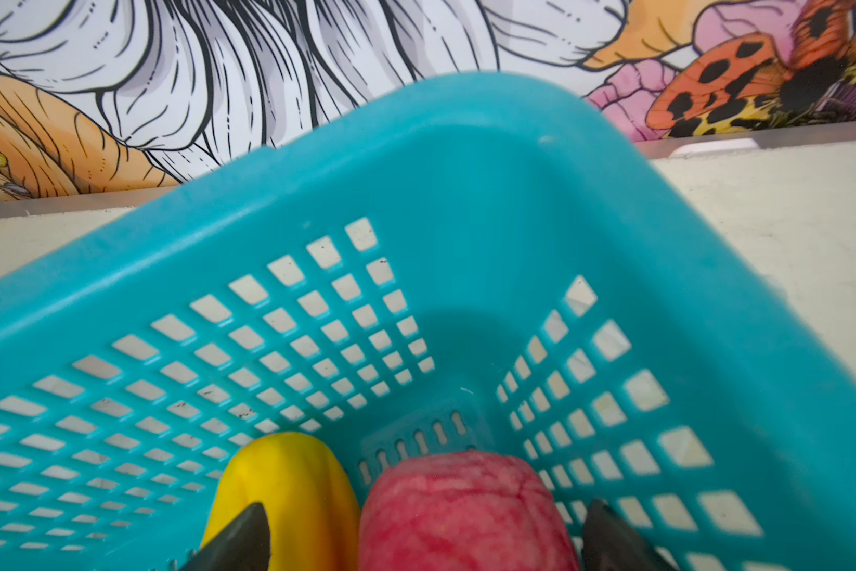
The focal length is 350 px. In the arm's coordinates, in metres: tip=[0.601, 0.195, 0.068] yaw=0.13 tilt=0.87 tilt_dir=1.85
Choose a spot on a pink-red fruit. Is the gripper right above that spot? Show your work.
Pink-red fruit: pixel (469, 531)
Spot straight below the gripper: (421, 522)
Gap right in the image ≈ 0.013 m
Gap up in the image ≈ -0.001 m
Image right, in the arm's axes = (cos(yaw), sin(yaw)) = (cos(0.13), sin(0.13)) = (0.992, 0.130)
Image up, in the arm's axes = (-sin(yaw), cos(yaw)) = (-0.130, 0.992)
Move = gap right × image right + gap up × image up = 0.013 × (0.992, 0.130) + (-0.001) × (-0.130, 0.992) = (0.013, 0.001) m
Goal = tip + move = (0.601, 0.195) + (0.013, 0.001) = (0.614, 0.196) m
Distance to move = √(0.013² + 0.001²) = 0.013 m
Lined up (within 0.02 m)? 0.013 < 0.02, so yes
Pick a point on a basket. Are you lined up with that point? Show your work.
Basket: pixel (476, 152)
Spot straight below the gripper: (421, 522)
Gap right in the image ≈ 0.021 m
Gap up in the image ≈ 0.073 m
Image right, in the arm's axes = (cos(yaw), sin(yaw)) = (cos(0.13), sin(0.13)) = (0.992, 0.130)
Image up, in the arm's axes = (-sin(yaw), cos(yaw)) = (-0.130, 0.992)
Move = gap right × image right + gap up × image up = 0.021 × (0.992, 0.130) + 0.073 × (-0.130, 0.992) = (0.011, 0.075) m
Goal = tip + move = (0.601, 0.195) + (0.011, 0.075) = (0.612, 0.270) m
Distance to move = √(0.011² + 0.075²) = 0.076 m
Lined up (within 0.02 m)? 0.076 ≥ 0.02, so no
